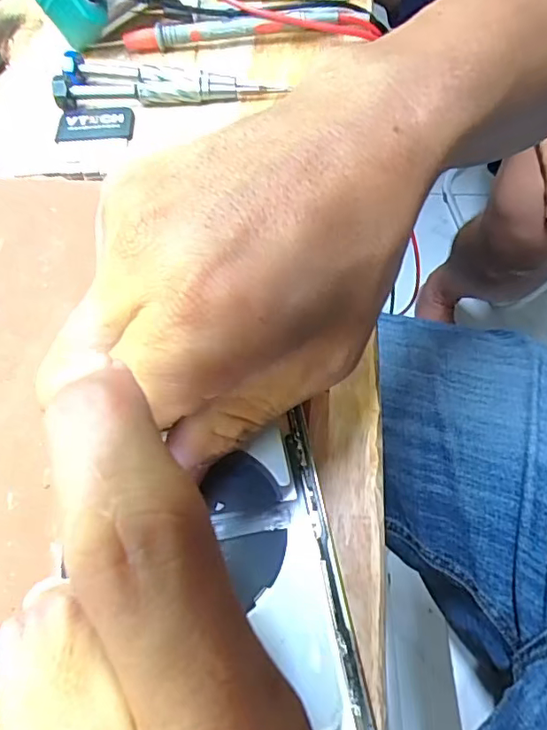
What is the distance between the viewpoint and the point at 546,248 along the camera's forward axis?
2.097 ft

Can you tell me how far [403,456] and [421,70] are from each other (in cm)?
27.1

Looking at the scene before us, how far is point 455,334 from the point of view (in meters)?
0.404

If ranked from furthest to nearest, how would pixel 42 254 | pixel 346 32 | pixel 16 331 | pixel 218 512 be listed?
pixel 346 32
pixel 42 254
pixel 16 331
pixel 218 512

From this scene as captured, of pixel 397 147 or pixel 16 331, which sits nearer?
pixel 397 147

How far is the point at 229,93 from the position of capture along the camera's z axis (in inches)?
11.42

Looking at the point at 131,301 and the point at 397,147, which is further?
the point at 397,147

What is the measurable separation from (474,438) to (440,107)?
0.261 meters

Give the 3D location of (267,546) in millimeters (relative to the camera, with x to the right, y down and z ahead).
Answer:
(-2, 53, 157)

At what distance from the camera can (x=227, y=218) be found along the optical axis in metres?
0.120

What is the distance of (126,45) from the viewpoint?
32.0 cm

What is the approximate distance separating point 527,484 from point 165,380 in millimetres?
300

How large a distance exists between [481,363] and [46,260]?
0.956 feet

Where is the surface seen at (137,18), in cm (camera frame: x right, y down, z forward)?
(-8.3, -21.2, 32.7)

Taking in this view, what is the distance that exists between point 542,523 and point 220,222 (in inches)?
12.23

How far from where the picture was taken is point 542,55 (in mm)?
187

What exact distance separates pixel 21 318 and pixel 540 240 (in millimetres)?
603

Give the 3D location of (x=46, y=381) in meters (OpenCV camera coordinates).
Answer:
(-0.058, 0.004, 0.136)

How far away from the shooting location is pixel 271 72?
33.2cm

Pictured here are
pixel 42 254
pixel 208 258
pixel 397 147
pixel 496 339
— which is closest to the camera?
pixel 208 258

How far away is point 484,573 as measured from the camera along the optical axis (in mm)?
349

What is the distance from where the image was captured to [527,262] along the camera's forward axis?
661 millimetres

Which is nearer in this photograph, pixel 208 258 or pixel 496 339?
pixel 208 258
